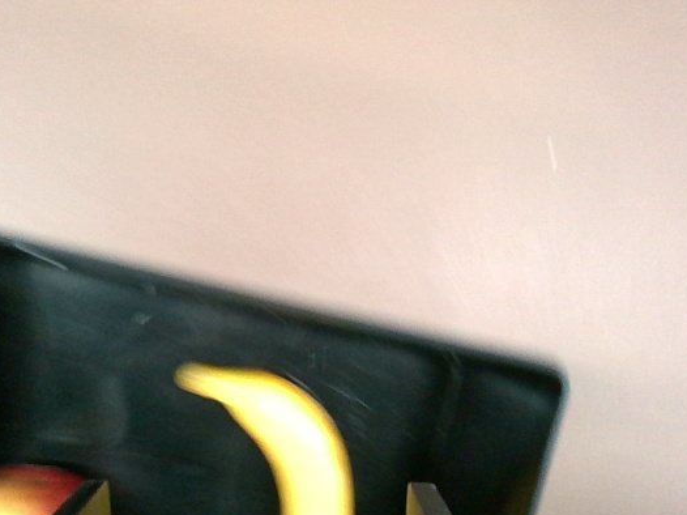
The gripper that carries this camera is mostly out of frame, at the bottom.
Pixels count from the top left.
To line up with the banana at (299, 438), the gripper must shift right.
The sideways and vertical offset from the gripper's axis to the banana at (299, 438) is 1.6 centimeters to the right and 2.1 centimeters down.
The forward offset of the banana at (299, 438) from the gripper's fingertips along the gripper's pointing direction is 13.7 centimeters.
